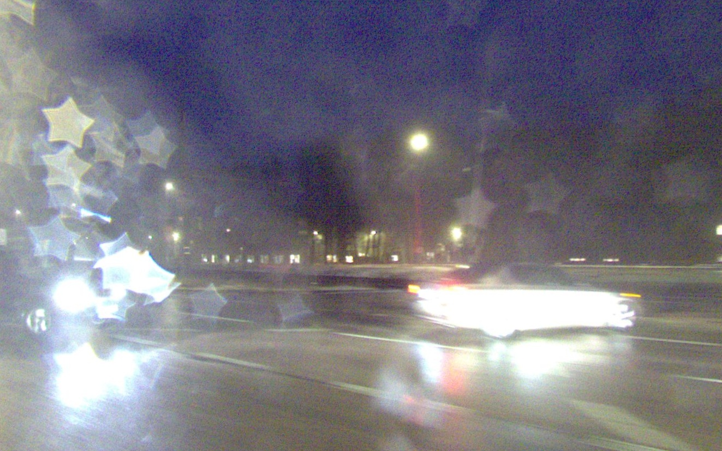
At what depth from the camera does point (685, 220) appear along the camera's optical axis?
44.5 m

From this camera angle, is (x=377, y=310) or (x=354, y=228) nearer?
(x=377, y=310)

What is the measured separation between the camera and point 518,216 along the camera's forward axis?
2299 inches

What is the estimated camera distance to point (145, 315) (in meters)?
13.9

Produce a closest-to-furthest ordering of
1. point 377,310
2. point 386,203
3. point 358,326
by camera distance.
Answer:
1. point 358,326
2. point 377,310
3. point 386,203

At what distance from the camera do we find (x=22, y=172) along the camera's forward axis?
143 ft

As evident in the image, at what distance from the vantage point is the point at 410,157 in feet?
195

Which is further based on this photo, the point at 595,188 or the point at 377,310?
the point at 595,188

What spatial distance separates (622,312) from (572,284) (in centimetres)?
146

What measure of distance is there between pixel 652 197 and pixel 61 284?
48.7 metres

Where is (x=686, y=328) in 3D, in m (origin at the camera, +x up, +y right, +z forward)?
(-2.04, 6.56, 11.57)

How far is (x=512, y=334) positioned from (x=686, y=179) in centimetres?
4590

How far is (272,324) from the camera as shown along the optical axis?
12448 mm

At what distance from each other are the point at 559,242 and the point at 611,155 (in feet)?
48.3

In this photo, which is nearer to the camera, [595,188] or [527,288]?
[527,288]

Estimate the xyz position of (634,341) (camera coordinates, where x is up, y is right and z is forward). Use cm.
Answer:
(-199, 477, 990)

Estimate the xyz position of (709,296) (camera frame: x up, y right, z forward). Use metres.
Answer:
(-2.32, 11.40, 18.89)

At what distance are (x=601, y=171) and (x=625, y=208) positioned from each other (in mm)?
8232

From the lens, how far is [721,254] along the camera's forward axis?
4387 centimetres

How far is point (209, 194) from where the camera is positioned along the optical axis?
75877 millimetres

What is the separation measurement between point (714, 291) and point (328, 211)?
49.3 m

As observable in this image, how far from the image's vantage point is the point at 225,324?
12282 mm

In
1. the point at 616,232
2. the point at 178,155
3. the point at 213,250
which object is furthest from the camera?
the point at 213,250
